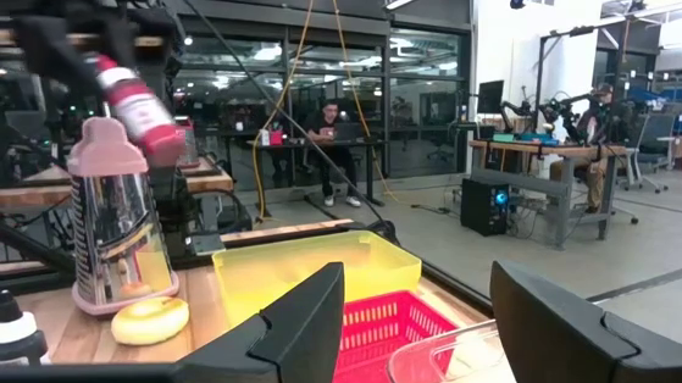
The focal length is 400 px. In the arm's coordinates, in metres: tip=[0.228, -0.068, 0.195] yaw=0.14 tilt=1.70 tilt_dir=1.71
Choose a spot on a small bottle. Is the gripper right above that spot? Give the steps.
Small bottle: pixel (22, 340)
Spot straight below the gripper: below the image
Error right in the image ≈ -0.320 m
Error up in the image ≈ 0.188 m
Image right, in the arm's axes = (cos(yaw), sin(yaw)) = (cos(0.14), sin(0.14)) = (0.990, 0.140)
Image up, in the arm's axes = (-sin(yaw), cos(yaw)) = (-0.140, 0.990)
Move = error right × image right + error up × image up = -0.320 × (0.990, 0.140) + 0.188 × (-0.140, 0.990) = (-0.343, 0.141) m
Goal = tip + move = (0.228, -0.068) + (-0.343, 0.141) = (-0.115, 0.073) m
Length of the move = √((-0.343)² + 0.141²) = 0.371 m
Lined up (within 0.02 m)? 0.371 ≥ 0.02, so no
